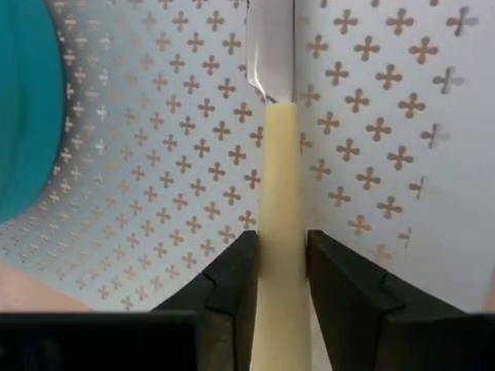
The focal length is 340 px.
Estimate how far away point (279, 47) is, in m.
0.104
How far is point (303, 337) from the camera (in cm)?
9.7
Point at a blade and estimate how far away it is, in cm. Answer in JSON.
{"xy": [270, 12], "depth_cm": 10.4}
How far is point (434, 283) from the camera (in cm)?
10.2
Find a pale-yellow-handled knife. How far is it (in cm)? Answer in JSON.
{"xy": [282, 335], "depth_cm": 9.6}
